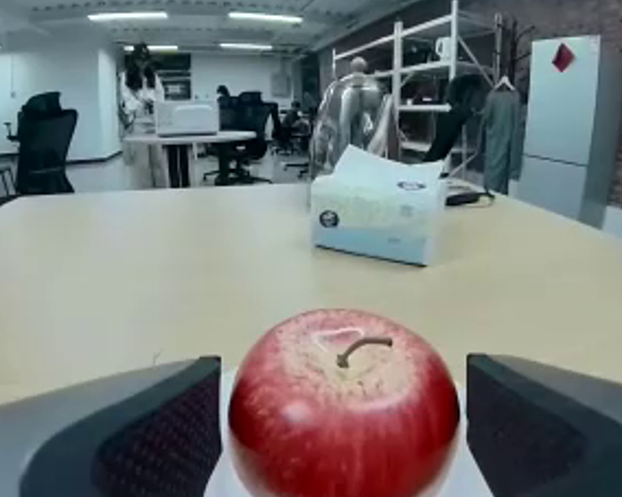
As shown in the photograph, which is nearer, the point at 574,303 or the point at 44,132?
the point at 574,303

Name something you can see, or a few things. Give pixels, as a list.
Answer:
- apple (347,421)

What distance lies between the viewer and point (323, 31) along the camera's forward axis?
14.984 ft

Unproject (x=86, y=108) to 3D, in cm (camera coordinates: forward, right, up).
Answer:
(457.9, -370.8, 215.9)

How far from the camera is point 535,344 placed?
201 mm

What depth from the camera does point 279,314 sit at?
0.253 m

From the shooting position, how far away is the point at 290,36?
4502mm

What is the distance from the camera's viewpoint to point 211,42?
4383mm

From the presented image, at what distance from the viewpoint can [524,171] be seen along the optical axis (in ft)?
6.943

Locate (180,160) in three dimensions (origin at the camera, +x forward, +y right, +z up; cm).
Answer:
(233.0, -97.5, 63.1)

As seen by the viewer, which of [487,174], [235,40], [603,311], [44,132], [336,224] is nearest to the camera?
[603,311]

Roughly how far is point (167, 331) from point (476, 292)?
9.88 inches

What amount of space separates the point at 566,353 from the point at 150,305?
1.021 feet

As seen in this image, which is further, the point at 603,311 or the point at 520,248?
the point at 520,248

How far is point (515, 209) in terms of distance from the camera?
1.683 ft

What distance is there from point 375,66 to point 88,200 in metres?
4.563

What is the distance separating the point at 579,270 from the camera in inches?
11.61

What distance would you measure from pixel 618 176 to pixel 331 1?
4.402m
